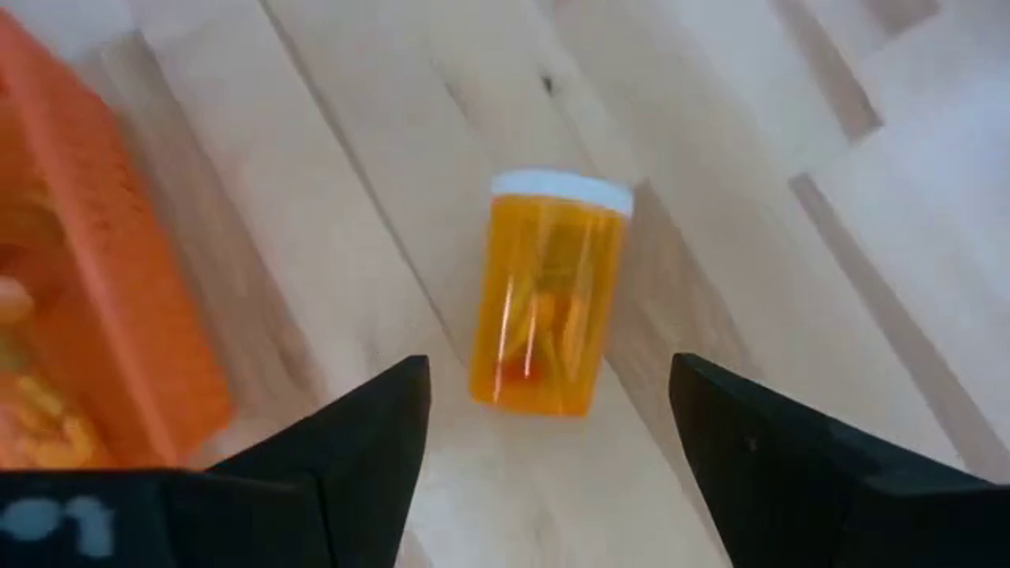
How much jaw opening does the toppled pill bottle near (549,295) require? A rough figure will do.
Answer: Close to 4 cm.
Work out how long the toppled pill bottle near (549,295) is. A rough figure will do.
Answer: I'd say 7 cm.
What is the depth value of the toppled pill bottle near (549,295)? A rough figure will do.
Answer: The camera is 15 cm from the toppled pill bottle near (549,295).
